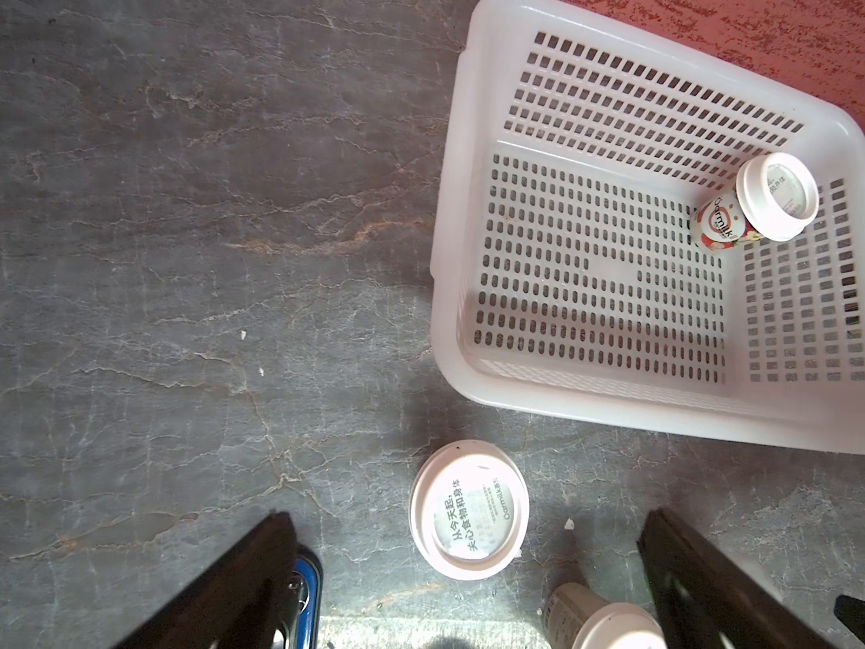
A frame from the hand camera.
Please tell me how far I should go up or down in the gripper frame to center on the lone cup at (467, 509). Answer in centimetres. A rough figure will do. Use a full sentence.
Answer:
For the arm to point straight at the lone cup at (467, 509), its up/down shift in the gripper frame is 10 centimetres down.
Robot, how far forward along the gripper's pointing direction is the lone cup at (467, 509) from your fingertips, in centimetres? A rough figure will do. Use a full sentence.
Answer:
The fingertips would draw even with the lone cup at (467, 509) after a forward move of 9 centimetres.
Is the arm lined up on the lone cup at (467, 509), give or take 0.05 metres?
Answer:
Nope
